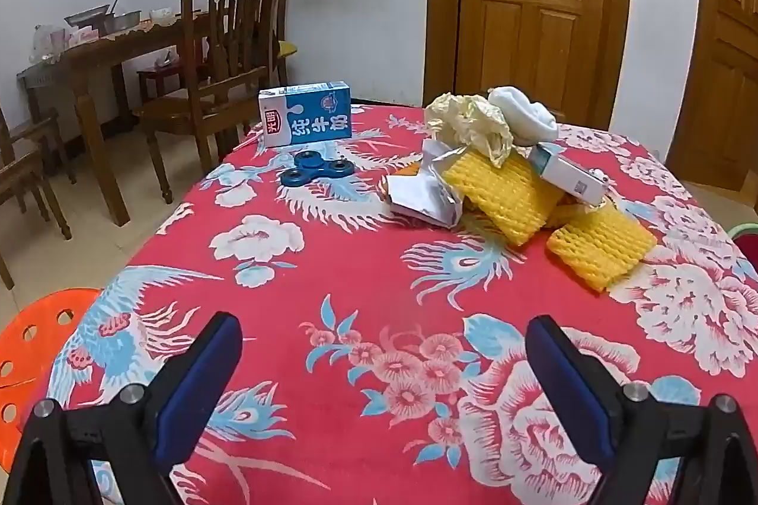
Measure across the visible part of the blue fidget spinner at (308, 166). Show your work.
Real span ≈ 6.5 cm
Endpoints: (281, 172), (345, 159)
Apparent span = √((345 − 281)² + (172 − 159)²) = 65 px
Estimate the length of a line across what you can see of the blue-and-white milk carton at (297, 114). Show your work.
Real span ≈ 10.5 cm
Endpoints: (261, 119), (350, 107)
Apparent span = √((350 − 261)² + (119 − 107)²) = 90 px
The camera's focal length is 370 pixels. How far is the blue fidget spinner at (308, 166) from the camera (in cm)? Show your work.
Distance = focal length × real span / apparent span = 370 × 6.5 / 65 = 37.0 cm
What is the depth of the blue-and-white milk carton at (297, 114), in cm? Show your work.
Distance = focal length × real span / apparent span = 370 × 10.5 / 90 = 43.2 cm
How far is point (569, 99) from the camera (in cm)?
172.2
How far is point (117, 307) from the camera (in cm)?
20.0
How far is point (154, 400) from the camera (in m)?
0.062
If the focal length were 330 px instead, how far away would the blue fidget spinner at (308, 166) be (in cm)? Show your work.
Distance = focal length × real span / apparent span = 330 × 6.5 / 65 = 33.0 cm
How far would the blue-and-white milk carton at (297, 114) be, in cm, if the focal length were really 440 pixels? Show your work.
Distance = focal length × real span / apparent span = 440 × 10.5 / 90 = 51.3 cm
